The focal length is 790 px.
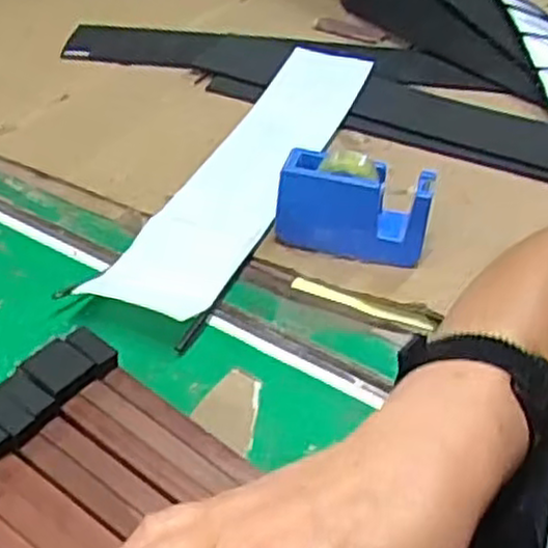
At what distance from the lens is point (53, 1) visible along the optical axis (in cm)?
139.1

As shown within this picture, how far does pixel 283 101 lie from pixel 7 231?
12.70 inches

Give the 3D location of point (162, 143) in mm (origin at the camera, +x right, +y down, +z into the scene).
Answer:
(-116, -136, 835)

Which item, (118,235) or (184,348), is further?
(118,235)

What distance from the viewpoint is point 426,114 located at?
900 mm

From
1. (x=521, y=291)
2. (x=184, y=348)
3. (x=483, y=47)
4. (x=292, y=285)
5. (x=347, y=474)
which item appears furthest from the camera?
(x=483, y=47)

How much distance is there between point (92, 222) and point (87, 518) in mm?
365

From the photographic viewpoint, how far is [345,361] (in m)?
0.606

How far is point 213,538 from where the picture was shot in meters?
0.261

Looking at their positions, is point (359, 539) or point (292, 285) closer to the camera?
point (359, 539)

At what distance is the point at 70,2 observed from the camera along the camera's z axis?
138.7 centimetres

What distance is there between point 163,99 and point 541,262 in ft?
2.035

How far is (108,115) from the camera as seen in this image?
0.874 metres

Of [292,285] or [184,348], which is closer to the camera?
[184,348]

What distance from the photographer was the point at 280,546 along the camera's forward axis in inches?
9.82

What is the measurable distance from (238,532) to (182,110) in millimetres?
705

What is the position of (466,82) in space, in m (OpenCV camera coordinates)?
(0.240, -0.239, 0.988)

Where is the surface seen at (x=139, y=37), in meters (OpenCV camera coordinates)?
(-0.168, -0.295, 1.005)

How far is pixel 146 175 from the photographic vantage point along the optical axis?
786 millimetres

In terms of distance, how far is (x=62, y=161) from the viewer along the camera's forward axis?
0.798 metres

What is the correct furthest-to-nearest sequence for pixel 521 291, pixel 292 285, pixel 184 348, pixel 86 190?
pixel 86 190 → pixel 292 285 → pixel 184 348 → pixel 521 291

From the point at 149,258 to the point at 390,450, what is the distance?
1.423ft

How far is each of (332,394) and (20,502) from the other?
0.242 meters
